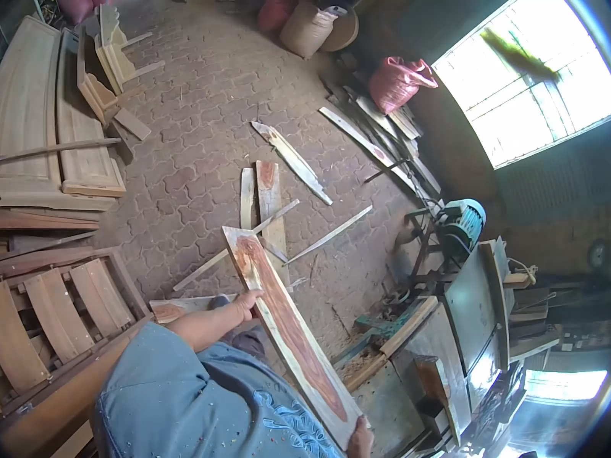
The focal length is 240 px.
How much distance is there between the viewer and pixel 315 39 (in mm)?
1604

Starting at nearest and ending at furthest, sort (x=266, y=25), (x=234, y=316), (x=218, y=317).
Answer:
(x=218, y=317)
(x=234, y=316)
(x=266, y=25)

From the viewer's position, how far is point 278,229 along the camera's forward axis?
1.419 m

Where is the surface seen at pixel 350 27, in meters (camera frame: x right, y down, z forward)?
(0.460, -1.824, 1.533)

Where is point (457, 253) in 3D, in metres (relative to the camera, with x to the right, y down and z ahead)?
(1.016, 0.168, 1.321)

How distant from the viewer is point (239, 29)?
163.1cm

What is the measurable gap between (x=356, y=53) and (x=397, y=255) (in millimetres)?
1923

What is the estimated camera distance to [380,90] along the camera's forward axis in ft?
5.224

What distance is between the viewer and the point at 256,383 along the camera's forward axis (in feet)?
1.138

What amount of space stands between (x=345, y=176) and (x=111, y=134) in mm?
1736

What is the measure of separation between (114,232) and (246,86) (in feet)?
4.643

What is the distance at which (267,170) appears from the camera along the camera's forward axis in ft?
4.805

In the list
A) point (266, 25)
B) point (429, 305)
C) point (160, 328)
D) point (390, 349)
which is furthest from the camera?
point (266, 25)

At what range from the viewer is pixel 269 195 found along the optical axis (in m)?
1.433

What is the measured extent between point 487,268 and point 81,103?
258.7 cm

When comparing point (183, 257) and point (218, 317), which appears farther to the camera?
point (183, 257)

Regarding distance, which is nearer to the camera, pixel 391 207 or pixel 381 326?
pixel 381 326

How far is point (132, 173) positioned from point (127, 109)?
0.540 meters

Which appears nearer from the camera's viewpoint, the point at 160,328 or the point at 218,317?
the point at 160,328

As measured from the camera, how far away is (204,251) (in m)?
1.268

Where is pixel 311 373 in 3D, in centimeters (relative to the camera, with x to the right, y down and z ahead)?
(2.4, 40.5, 57.0)

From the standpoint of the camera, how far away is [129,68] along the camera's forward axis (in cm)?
112.2

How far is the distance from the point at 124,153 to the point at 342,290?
1740 mm
